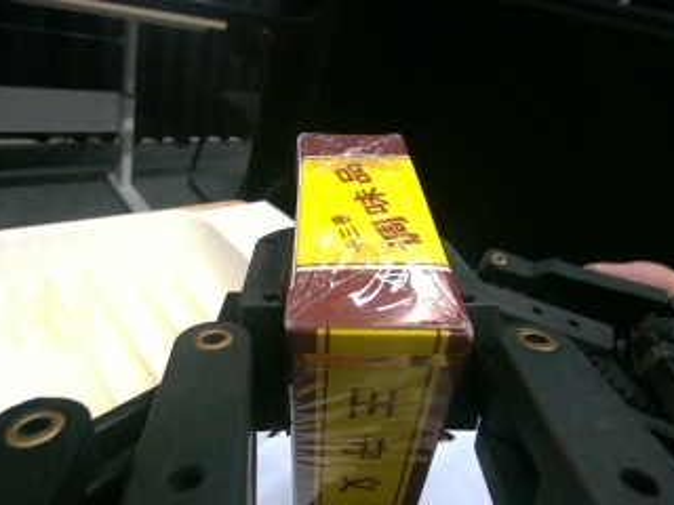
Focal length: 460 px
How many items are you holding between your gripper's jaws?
You are holding one item.

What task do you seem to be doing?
Gripping a small packaged seasoning box

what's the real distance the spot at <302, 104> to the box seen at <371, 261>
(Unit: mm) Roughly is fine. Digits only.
1456

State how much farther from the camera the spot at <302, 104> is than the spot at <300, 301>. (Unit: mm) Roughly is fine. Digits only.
1379

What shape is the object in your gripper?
It is a rectangular block shape with flat sides.

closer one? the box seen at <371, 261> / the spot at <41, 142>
box seen at <371, 261>

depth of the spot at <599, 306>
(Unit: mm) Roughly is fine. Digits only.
147

